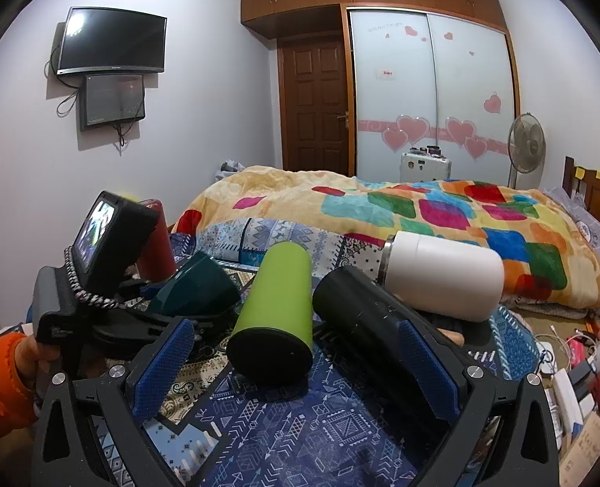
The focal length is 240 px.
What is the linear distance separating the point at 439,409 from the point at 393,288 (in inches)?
6.87

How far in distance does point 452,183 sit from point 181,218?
1.067 meters

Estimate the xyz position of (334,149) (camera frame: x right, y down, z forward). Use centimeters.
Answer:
(37.9, -104.7, 254.9)

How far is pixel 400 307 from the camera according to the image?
17.3cm

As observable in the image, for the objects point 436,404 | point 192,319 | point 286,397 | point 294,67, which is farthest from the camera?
point 294,67

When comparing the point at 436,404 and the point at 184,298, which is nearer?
the point at 436,404

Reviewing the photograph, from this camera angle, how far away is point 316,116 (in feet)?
8.061

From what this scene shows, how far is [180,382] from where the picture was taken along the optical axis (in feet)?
0.554

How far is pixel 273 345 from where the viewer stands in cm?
15.4

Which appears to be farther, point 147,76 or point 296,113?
point 296,113

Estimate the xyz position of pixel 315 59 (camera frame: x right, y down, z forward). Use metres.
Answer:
(0.181, -2.072, 2.155)

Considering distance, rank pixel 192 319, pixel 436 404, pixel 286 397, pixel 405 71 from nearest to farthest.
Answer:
pixel 436 404, pixel 286 397, pixel 192 319, pixel 405 71

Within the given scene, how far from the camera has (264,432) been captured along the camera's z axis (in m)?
0.133

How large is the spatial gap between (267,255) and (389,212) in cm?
41.9

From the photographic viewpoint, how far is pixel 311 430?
5.30 inches

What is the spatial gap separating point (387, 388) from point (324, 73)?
286.6 cm

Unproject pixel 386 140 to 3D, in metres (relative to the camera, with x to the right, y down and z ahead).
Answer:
(0.722, -0.863, 1.819)

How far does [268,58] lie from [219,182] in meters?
2.450

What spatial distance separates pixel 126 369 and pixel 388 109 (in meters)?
2.155

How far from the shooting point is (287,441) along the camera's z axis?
126mm

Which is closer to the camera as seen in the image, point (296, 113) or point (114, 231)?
point (114, 231)

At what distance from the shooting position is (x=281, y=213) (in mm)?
570

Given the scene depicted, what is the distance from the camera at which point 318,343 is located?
21.8 centimetres
